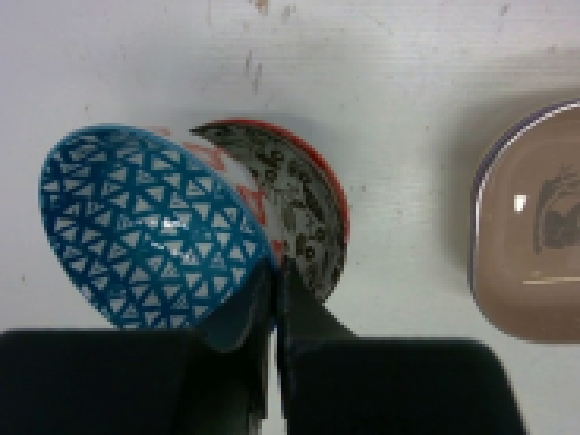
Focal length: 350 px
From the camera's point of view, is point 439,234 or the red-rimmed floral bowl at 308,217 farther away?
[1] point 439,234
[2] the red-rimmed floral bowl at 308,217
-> 1
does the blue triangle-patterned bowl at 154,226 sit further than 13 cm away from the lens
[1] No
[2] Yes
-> 2
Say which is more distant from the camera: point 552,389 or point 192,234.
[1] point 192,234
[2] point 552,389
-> 2
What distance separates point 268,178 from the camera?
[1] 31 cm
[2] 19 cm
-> 2
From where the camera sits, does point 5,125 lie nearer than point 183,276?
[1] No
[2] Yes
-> 1
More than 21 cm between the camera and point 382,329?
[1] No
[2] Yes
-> 2
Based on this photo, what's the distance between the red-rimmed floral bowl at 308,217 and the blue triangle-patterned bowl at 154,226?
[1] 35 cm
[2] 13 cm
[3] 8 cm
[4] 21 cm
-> 3
